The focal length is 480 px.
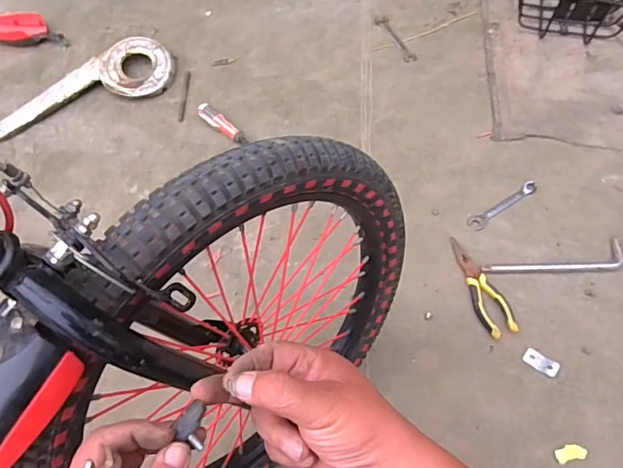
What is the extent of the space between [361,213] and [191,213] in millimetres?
243

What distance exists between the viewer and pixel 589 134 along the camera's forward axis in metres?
0.981

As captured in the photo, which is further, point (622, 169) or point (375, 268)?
point (622, 169)

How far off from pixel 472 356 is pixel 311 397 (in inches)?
22.04

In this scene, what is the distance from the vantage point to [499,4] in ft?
3.858

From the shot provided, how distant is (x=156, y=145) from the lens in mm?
1009

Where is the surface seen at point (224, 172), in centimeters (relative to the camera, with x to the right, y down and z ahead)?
(-6.8, -4.8, 37.7)

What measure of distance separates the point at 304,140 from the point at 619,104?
2.891 feet

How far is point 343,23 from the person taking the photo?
1133 millimetres

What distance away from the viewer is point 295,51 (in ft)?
3.635

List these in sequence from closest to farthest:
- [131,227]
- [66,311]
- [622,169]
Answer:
[66,311] → [131,227] → [622,169]

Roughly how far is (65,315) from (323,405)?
0.559 ft

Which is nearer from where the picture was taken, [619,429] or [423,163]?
[619,429]

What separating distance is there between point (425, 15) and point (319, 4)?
25.0cm

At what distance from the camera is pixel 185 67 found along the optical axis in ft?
3.598

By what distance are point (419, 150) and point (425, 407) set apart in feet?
1.641

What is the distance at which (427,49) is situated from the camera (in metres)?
1.116

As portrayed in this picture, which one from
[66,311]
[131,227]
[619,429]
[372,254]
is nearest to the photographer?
[66,311]

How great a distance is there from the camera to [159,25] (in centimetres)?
116.4

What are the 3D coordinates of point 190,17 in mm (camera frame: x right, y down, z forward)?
(-292, -516, 1173)

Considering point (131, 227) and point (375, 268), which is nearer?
point (131, 227)

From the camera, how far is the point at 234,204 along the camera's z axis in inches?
14.87

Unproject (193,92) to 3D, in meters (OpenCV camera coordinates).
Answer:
(-0.260, -0.306, 1.062)
